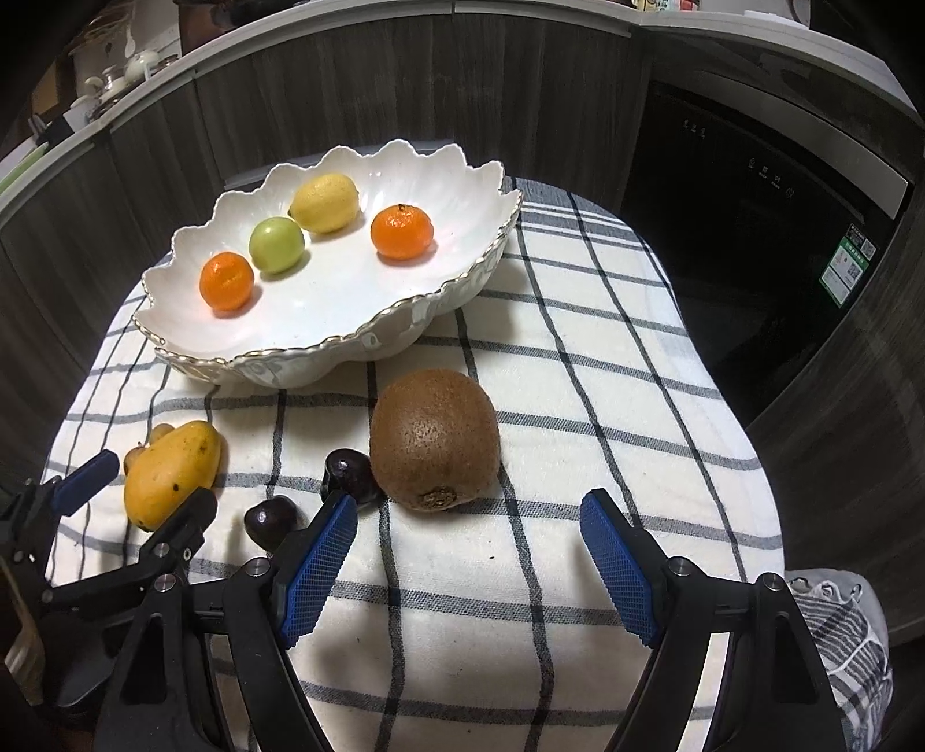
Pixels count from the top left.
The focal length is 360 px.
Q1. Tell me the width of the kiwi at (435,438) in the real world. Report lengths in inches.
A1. roughly 2 in

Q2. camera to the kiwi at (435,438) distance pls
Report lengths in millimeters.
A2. 131 mm from the camera.

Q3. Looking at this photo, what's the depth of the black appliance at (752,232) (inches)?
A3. Close to 13 in.

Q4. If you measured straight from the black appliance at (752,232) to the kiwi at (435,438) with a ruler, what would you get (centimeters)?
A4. About 51 cm.

